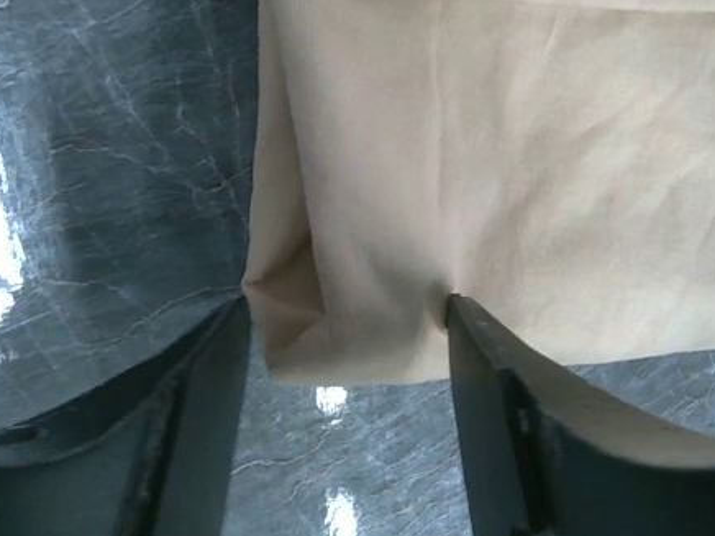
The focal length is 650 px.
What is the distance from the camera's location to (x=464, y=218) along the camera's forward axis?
0.156 m

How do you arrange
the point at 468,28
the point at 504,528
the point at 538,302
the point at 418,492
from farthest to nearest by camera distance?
the point at 418,492 > the point at 538,302 > the point at 468,28 > the point at 504,528

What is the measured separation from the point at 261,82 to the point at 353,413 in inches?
3.63

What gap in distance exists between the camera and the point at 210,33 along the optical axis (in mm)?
138

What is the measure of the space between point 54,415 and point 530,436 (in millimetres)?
61

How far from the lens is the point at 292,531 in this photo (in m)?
0.184

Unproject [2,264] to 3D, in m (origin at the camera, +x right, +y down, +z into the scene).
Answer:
(-0.077, -0.001, 0.138)

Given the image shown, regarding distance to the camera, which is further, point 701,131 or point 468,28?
point 701,131

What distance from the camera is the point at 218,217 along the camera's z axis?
0.495 ft

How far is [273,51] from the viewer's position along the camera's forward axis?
13.6 centimetres

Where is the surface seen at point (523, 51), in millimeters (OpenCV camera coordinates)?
(39, -51, 149)

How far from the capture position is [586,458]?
6.4cm

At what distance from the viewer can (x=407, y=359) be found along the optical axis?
0.156m

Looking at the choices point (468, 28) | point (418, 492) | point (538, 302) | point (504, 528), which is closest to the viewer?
point (504, 528)

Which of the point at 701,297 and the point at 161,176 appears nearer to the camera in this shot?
the point at 161,176

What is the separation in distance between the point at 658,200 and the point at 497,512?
10.9cm

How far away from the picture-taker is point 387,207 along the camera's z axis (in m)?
0.145

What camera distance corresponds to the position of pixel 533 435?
0.264 feet

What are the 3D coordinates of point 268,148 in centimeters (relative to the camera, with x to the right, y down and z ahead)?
(-2.0, -2.7, 14.3)

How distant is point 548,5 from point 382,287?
76mm

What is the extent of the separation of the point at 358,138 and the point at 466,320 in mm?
45

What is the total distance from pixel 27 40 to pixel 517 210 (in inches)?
4.58

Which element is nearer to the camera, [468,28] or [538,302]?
[468,28]
